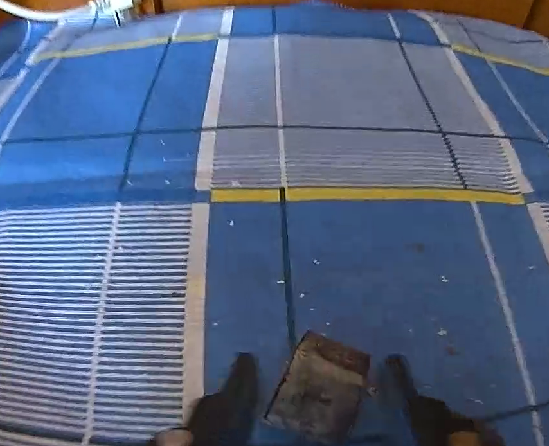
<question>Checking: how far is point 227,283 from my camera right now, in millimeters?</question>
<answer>156 millimeters from the camera.</answer>
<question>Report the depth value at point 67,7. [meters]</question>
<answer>Its depth is about 0.305 meters.</answer>
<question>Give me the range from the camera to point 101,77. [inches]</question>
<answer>It's about 9.6 inches away.</answer>
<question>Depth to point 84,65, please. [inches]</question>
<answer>10.1 inches from the camera.</answer>
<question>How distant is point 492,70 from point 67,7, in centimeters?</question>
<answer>I get 38.6 centimeters.</answer>
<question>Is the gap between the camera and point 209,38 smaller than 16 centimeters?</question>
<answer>No</answer>
